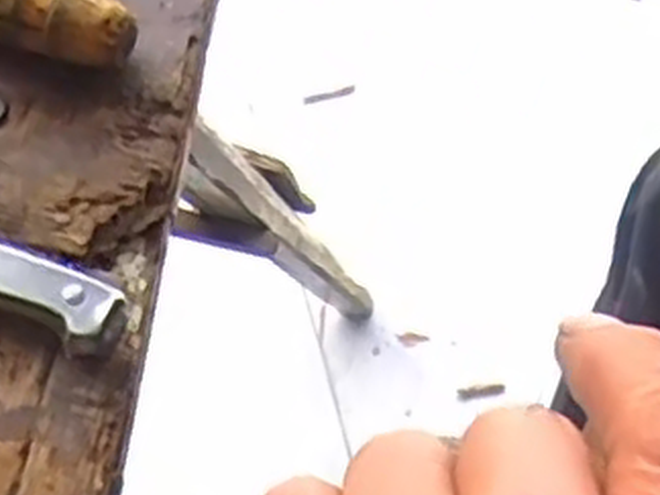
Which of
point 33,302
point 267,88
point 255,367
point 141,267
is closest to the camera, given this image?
point 33,302

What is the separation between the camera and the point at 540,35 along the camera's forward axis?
1067mm

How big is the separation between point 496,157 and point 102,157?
0.803m

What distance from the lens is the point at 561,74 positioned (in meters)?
1.075

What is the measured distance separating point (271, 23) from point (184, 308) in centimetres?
29.3

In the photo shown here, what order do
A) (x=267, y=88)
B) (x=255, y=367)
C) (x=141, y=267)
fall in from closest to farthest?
(x=141, y=267)
(x=255, y=367)
(x=267, y=88)

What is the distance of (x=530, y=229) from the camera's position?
3.860ft

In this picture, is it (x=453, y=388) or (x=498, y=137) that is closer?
(x=453, y=388)

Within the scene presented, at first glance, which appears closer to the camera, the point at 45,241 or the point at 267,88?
the point at 45,241

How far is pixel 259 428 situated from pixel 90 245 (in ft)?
2.035

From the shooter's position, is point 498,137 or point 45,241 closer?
point 45,241

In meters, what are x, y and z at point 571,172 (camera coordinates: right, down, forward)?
(0.234, -0.074, 1.129)

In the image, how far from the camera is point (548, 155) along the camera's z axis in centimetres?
112.9

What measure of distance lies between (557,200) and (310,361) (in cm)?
31.9

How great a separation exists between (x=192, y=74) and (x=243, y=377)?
2.011ft

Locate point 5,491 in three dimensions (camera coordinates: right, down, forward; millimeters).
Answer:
(-98, 74, 339)

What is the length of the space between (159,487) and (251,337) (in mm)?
151

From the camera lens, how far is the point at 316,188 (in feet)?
3.957

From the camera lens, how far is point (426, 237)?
121.0 centimetres

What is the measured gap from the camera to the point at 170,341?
0.997m

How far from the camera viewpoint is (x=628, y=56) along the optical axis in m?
1.039

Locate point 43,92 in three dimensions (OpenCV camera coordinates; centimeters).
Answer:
(-10.2, -5.5, 39.9)

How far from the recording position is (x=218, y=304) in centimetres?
100.7
